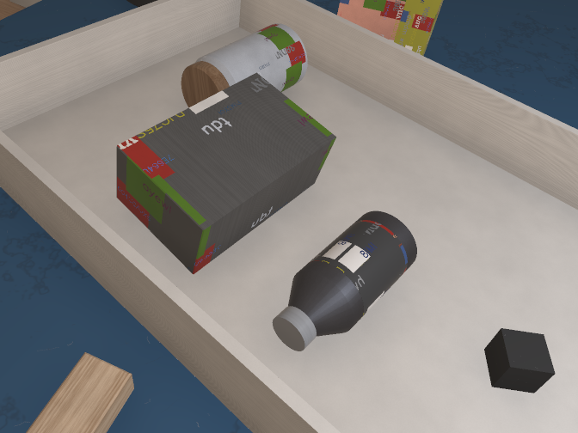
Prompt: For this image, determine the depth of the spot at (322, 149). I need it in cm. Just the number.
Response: 47.3

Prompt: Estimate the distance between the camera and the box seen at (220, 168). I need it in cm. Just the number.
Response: 42.1

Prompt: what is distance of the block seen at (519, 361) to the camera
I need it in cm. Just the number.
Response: 38.5

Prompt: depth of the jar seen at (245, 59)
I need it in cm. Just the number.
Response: 54.2

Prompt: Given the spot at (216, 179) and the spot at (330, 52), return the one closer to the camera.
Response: spot at (216, 179)

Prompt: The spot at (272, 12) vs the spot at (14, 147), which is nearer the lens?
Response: spot at (14, 147)

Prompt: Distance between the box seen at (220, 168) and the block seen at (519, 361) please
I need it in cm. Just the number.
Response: 26.0

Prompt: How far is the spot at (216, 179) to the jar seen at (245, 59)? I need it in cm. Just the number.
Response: 18.4

